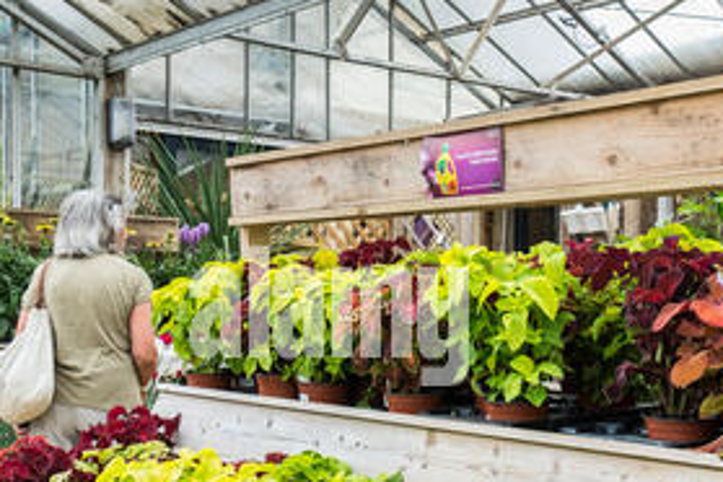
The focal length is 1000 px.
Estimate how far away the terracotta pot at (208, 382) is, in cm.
236.5
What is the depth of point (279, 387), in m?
2.182
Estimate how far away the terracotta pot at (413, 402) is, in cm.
188.8
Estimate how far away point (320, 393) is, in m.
2.062
